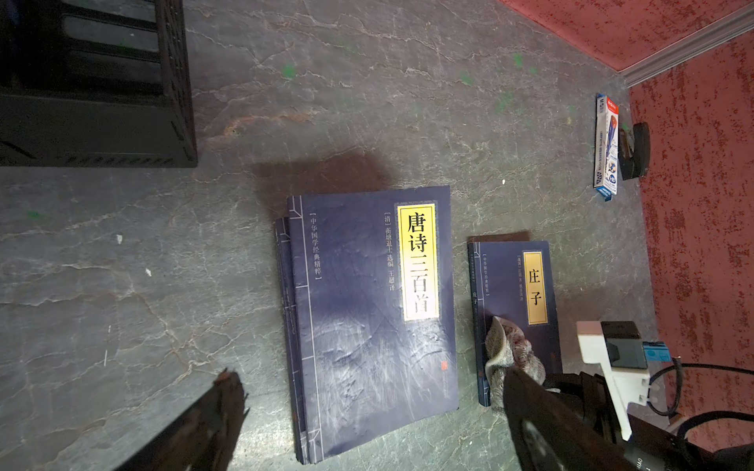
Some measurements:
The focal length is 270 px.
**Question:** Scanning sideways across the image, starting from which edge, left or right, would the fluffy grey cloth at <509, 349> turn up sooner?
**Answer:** Right

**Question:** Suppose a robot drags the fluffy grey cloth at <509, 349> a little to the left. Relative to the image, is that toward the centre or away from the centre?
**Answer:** Toward the centre

